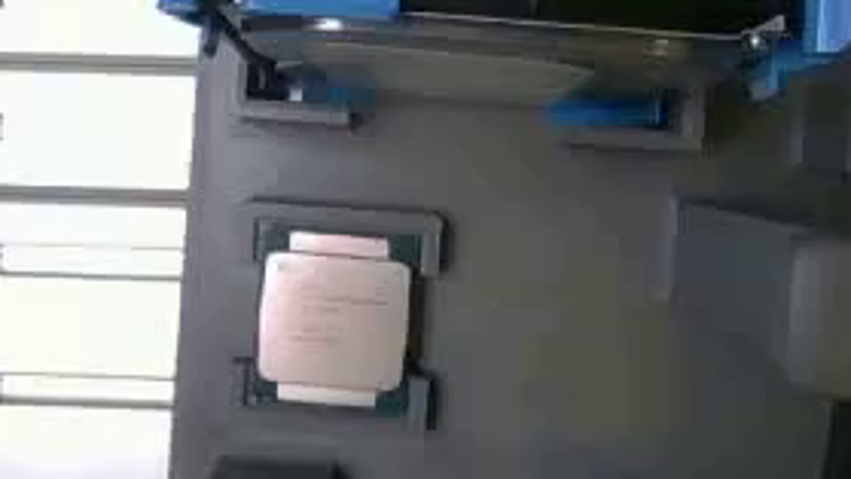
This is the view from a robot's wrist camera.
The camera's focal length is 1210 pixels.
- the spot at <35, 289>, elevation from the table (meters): 0.000
